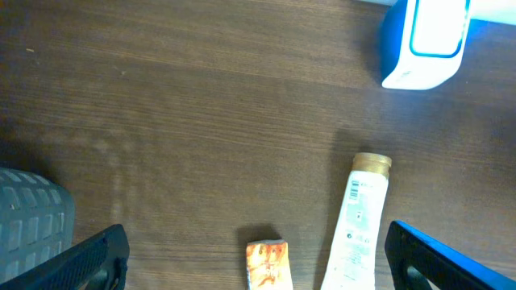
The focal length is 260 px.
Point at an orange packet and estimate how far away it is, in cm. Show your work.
Location: (269, 277)
Edge pixels: (246, 266), (288, 264)
Size in the image = sqrt((288 - 246)**2 + (266 - 264)**2) = 42 px
True size ~ 5.3 cm
Distance = focal length * true size / size in the image = 260 * 5.3 / 42 = 32.8 cm
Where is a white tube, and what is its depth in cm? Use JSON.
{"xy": [350, 270], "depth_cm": 33.8}
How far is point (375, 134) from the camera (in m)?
0.394
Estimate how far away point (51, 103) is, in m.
0.353
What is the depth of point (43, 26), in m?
0.366
